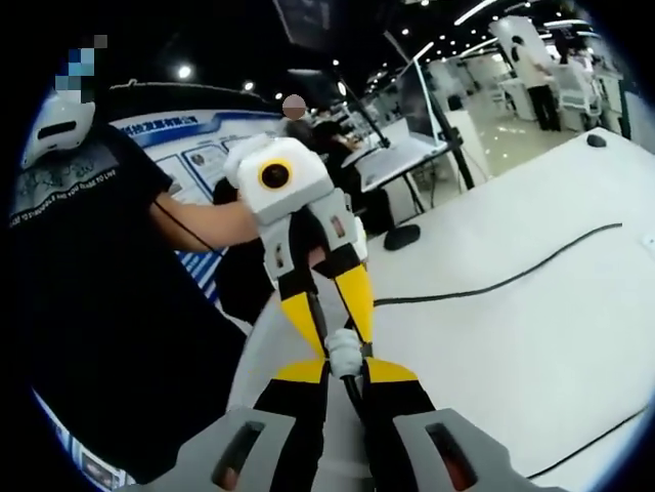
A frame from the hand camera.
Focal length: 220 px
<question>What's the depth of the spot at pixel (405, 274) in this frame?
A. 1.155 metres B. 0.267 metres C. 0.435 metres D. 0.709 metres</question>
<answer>C. 0.435 metres</answer>
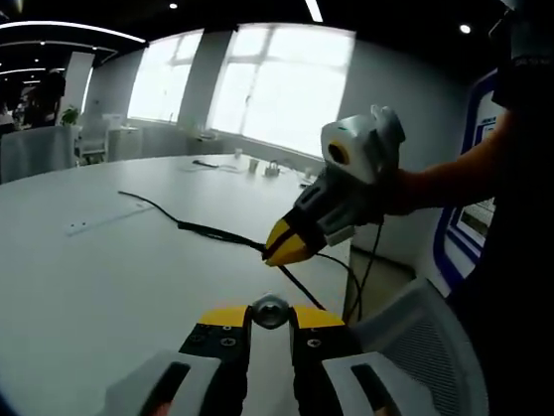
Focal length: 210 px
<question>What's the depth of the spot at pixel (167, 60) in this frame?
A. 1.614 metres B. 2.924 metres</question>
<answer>B. 2.924 metres</answer>
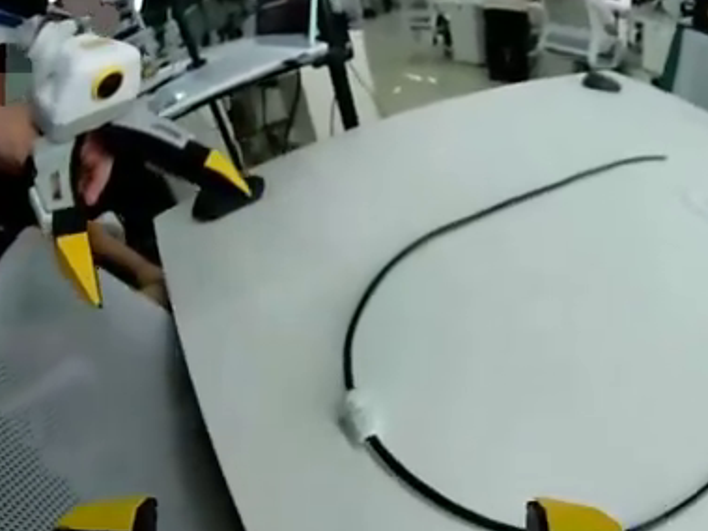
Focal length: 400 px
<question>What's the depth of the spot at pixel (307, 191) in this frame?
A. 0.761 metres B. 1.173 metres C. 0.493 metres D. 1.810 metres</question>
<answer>C. 0.493 metres</answer>
